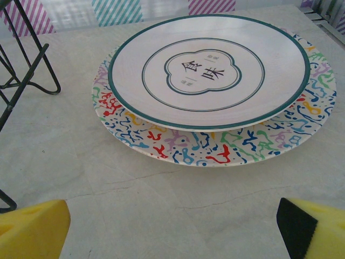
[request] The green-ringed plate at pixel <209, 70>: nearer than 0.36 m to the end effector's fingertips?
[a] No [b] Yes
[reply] b
